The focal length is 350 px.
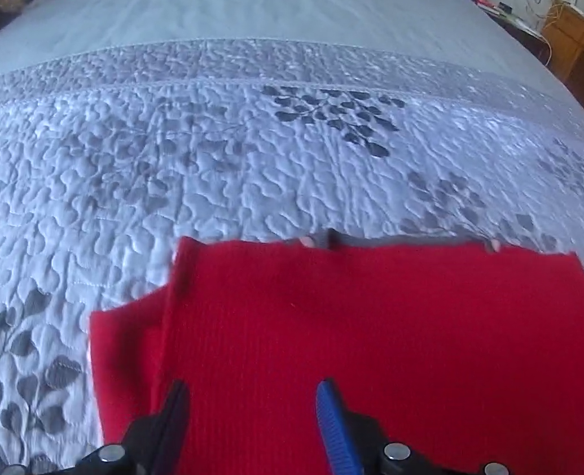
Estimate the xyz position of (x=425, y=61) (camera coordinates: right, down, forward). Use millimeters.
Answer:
(248, -327, 543)

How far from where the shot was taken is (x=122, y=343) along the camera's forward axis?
0.634 feet

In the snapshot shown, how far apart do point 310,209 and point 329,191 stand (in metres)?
0.031

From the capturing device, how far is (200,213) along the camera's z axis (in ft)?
0.933

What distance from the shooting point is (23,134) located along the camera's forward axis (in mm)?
328

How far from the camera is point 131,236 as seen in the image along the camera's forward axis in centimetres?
25.8

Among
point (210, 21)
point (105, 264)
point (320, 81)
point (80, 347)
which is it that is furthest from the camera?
point (210, 21)

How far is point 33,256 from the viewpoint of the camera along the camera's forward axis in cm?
23.1

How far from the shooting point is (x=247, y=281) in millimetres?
238

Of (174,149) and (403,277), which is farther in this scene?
(174,149)

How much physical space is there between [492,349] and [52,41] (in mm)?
877

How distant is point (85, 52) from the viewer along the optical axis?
0.477 metres

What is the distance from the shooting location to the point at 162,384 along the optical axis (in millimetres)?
179

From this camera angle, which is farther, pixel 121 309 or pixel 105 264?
pixel 105 264

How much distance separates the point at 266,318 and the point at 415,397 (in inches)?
4.44

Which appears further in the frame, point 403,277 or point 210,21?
point 210,21

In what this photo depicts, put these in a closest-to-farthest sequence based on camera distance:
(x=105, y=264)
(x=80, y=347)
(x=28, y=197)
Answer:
(x=80, y=347) < (x=105, y=264) < (x=28, y=197)

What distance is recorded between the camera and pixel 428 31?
67.3cm

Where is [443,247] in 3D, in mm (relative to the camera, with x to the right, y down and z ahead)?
(134, 5, 286)

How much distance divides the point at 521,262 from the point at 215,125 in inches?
13.63

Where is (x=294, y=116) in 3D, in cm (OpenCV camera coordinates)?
(0.5, -14.4, 39.5)

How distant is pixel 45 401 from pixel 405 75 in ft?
1.993

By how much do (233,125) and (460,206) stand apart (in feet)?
0.844
